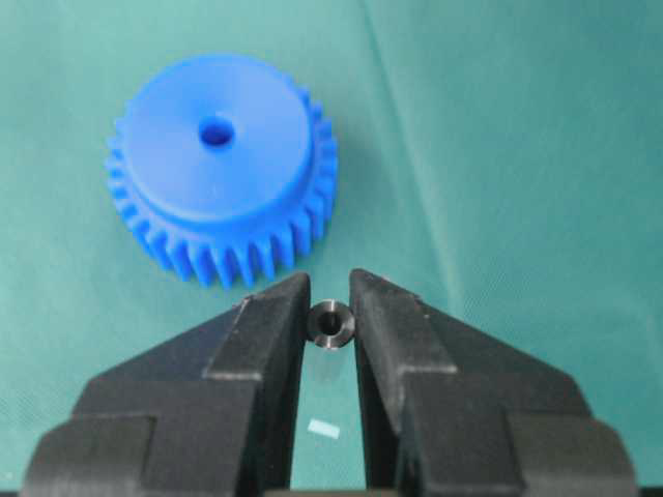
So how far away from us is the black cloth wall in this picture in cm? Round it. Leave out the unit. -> Black cloth wall not visible
